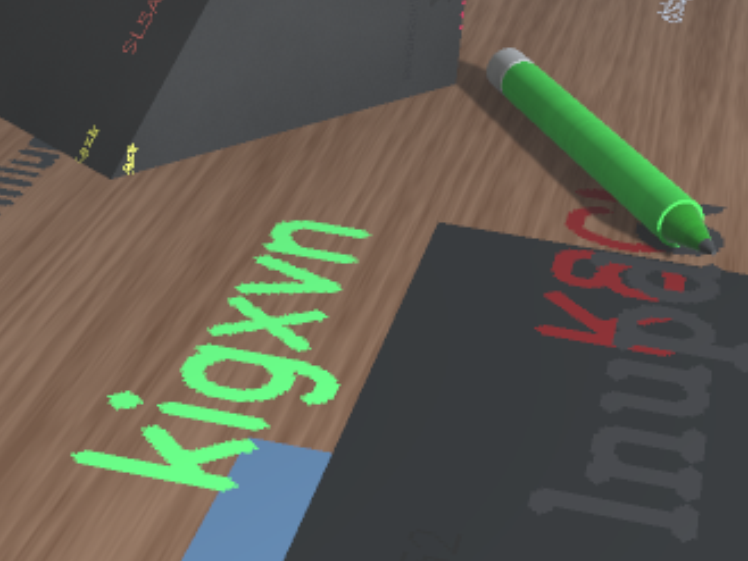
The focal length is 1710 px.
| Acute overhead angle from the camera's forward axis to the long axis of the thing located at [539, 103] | 22 deg |
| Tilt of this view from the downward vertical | 63 deg |
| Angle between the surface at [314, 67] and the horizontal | 90 deg |
